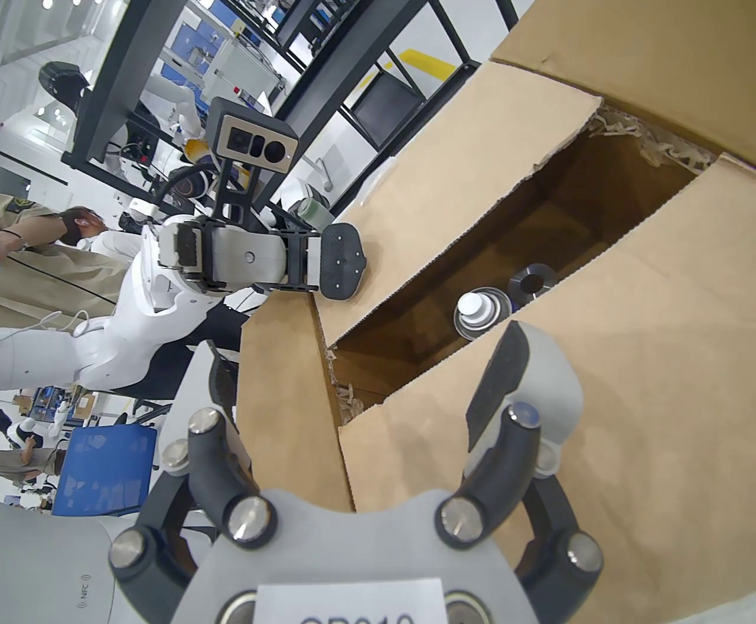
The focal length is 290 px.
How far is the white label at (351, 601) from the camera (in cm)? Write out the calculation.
Physical size ≈ 3.2 cm
Edges: (256, 601), (444, 601)
Size in the image = 444 − 256 = 188 px
Depth = focal length × physical size ÷ size in the image = 290 × 3.2 ÷ 188 = 4.9 cm
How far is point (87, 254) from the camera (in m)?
0.646
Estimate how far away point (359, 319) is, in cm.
21.0
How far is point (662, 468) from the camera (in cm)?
7.9
